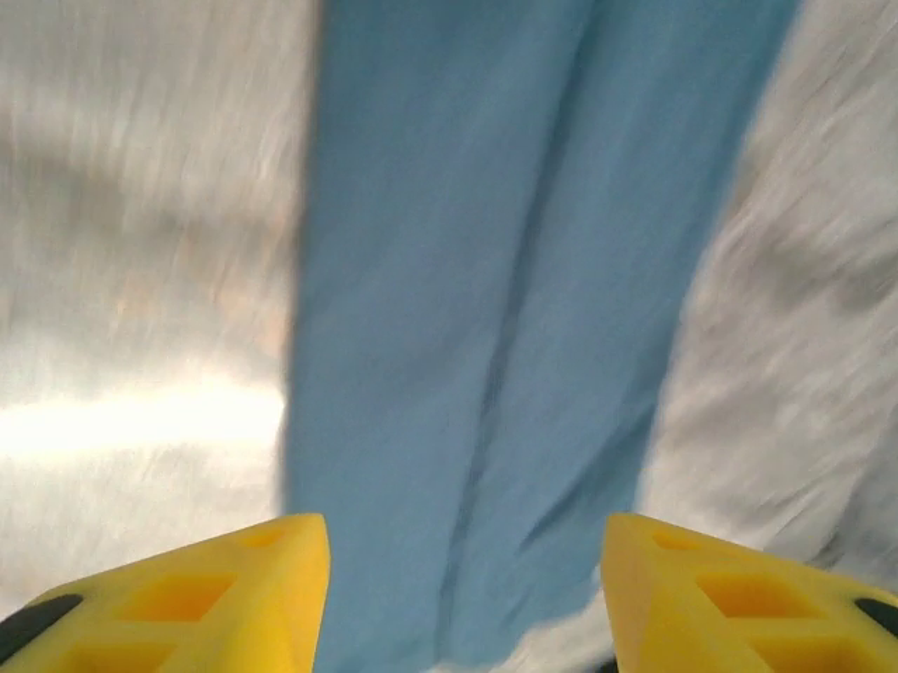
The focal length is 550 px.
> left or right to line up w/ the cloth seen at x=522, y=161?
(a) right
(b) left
(a) right
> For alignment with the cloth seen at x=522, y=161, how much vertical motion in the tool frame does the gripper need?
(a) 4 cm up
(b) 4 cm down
(a) 4 cm up
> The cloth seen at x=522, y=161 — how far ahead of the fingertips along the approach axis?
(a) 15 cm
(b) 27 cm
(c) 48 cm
(a) 15 cm
